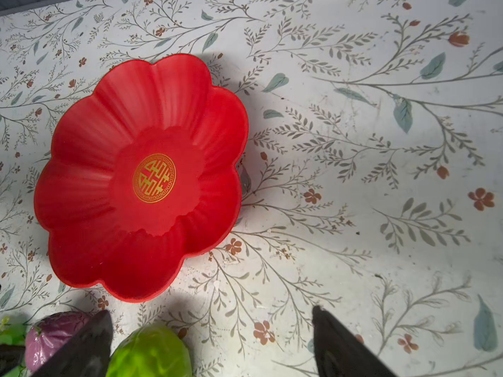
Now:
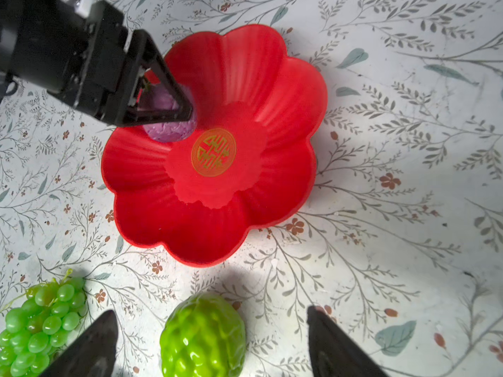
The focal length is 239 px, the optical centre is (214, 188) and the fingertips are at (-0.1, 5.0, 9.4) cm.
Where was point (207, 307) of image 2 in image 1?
[146, 343]
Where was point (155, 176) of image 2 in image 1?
[95, 207]
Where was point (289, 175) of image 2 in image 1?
[222, 198]
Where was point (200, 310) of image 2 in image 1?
[138, 348]
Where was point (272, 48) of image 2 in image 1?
[199, 77]
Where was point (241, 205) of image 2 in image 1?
[182, 230]
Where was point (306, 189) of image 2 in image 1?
[235, 210]
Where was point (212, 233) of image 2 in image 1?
[155, 261]
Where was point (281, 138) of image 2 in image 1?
[216, 161]
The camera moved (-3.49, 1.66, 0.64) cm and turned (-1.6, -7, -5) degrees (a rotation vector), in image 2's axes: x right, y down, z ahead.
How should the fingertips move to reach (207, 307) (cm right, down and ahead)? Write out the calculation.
Same point in image 1: (146, 343)
Lens distortion: small
Corrected for the turn = (146, 343) rotated by (1.6, 7, 5) degrees = (165, 324)
Shift in x = 165 − 207 = -42 px
Pixels from centre = 165 − 214 = -49 px
Depth = (focal length × move right − pixels from centre × move ahead) ÷ shift = (239 × (-3.49) − (-49) × 0.64) ÷ (-42) = (-834.11 − (-31.36)) ÷ (-42) = -802.75 ÷ (-42) = 19.1 cm
Right of the camera ≈ -0.6 cm
Down from the camera ≈ 9.0 cm
From the fingertips = (right, down, depth) − fingertips = (-0.6, 9.0, 19.1) − (-0.1, 5.0, 9.4) = (-0.5, 4.0, 9.7) cm
Between the fingers? no
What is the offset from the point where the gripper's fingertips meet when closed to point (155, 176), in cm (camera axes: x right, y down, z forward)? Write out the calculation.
Same point in image 1: (95, 207)
Lens distortion: small
Corrected for the turn = (95, 207) rotated by (1.6, 7, 5) degrees = (129, 191)
Shift in x = 129 − 155 = -26 px
Pixels from centre = 129 − 214 = -85 px
Depth = (focal length × move right − pixels from centre × move ahead) ÷ shift = (239 × (-3.49) − (-85) × 0.64) ÷ (-26) = (-834.11 − (-54.4)) ÷ (-26) = -779.71 ÷ (-26) = 30.0 cm
Right of the camera = (x − centre x) × depth ÷ focal length = (155 − 214) × 30.0 ÷ 239 = -7.4 cm
Down from the camera = (y − centre y) × depth ÷ focal length = (176 − 188) × 30.0 ÷ 239 = -1.5 cm
From the fingertips = (right, down, depth) − fingertips = (-7.4, -1.5, 30.0) − (-0.1, 5.0, 9.4) = (-7.3, -6.5, 20.6) cm
Between the fingers? no
